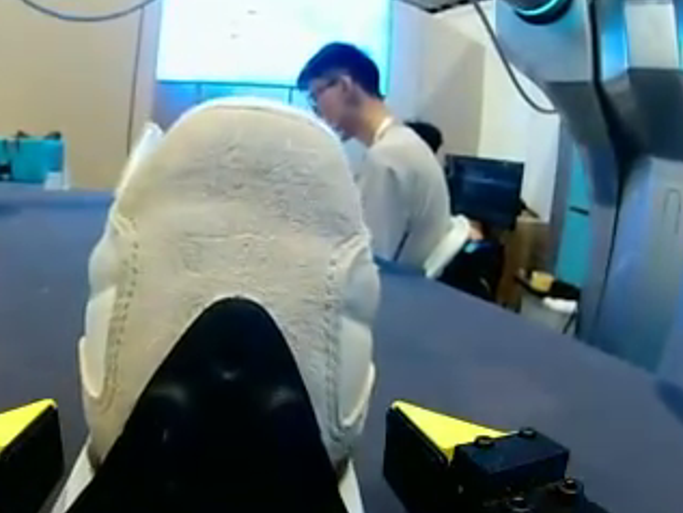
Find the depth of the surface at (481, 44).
3.00 m
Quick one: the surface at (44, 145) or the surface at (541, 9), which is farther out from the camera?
The surface at (44, 145)
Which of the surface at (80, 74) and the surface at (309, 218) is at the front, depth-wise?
The surface at (309, 218)
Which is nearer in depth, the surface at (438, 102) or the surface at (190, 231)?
The surface at (190, 231)
